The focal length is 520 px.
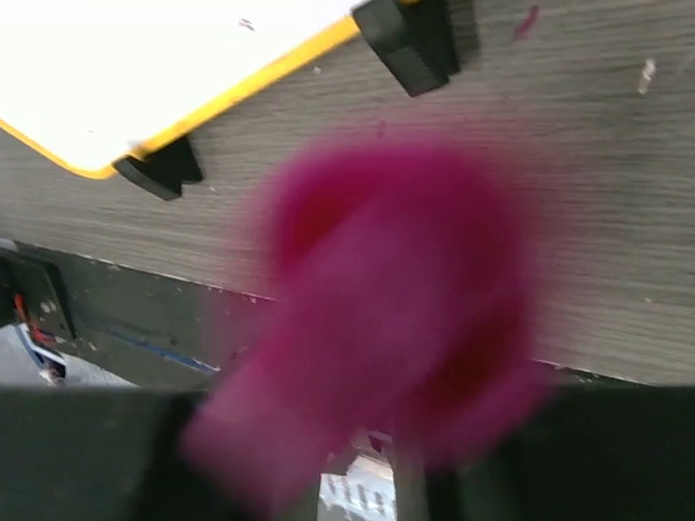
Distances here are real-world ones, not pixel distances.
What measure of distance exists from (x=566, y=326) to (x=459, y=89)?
0.085 meters

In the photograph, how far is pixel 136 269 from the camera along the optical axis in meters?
0.335

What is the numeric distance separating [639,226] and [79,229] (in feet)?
1.134

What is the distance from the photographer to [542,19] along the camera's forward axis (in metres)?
0.137

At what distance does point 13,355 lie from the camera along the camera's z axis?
0.580 meters

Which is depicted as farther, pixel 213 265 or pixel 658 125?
pixel 213 265

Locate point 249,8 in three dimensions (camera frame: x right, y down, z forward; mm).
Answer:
(-29, -73, 149)

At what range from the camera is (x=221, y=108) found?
193 mm

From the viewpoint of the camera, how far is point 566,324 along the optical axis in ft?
0.559

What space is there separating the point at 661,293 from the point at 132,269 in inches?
11.76

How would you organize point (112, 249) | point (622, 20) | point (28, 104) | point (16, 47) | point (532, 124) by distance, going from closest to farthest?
point (622, 20), point (532, 124), point (16, 47), point (28, 104), point (112, 249)

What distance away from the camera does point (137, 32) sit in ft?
0.560

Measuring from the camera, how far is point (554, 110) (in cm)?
14.5

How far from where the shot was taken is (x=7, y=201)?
42.2cm

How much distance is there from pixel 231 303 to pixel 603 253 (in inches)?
7.62

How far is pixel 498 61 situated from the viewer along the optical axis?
148 mm

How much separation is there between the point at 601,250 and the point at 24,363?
603 millimetres

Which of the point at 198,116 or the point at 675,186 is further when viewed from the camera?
the point at 198,116

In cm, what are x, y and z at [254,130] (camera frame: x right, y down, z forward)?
(-3.9, -5.5, 22.1)

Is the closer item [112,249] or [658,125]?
[658,125]

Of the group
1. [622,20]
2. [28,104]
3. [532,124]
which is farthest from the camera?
[28,104]

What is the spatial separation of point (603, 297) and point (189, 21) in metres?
0.155

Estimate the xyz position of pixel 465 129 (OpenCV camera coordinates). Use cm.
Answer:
(3.8, -4.2, 16.3)
